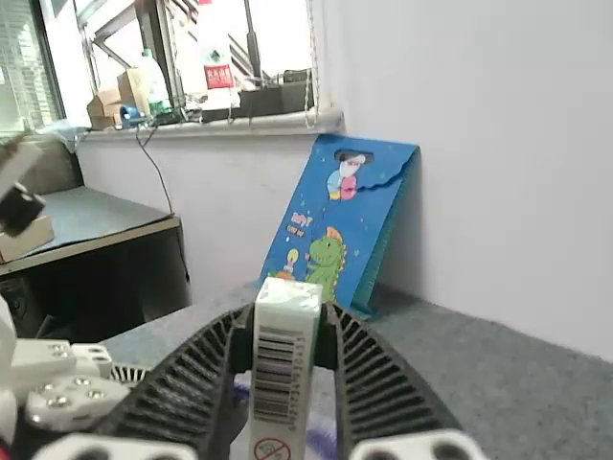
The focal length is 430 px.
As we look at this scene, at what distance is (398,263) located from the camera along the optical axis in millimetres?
636

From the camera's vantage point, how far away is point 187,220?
1.22 meters

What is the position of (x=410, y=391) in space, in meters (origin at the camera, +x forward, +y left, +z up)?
(0.091, -0.020, -0.034)

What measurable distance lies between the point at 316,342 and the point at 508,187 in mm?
431

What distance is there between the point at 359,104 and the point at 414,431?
1.913 feet

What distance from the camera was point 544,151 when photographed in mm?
446

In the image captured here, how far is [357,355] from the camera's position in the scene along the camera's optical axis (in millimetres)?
105

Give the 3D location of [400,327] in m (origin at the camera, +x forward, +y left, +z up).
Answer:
(0.552, -0.109, -0.124)

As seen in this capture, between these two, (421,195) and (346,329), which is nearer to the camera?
(346,329)

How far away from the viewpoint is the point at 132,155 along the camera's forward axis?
4.728ft

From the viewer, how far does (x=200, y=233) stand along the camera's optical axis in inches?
46.18

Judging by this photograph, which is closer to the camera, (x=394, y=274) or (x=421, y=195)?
(x=421, y=195)

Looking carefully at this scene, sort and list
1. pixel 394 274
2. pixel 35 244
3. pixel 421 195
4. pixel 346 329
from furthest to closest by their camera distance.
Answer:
pixel 35 244
pixel 394 274
pixel 421 195
pixel 346 329

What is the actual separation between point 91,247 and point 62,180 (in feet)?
4.42

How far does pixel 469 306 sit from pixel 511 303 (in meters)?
0.06

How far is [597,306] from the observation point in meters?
0.44

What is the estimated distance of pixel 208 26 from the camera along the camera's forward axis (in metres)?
0.95

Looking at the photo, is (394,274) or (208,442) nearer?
(208,442)

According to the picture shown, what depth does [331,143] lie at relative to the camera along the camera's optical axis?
663 millimetres

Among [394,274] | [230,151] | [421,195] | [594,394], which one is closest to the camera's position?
[594,394]

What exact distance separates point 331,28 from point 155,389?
2.079ft

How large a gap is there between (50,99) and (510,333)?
2591mm

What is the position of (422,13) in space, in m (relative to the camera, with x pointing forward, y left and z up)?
(0.514, -0.127, 0.256)
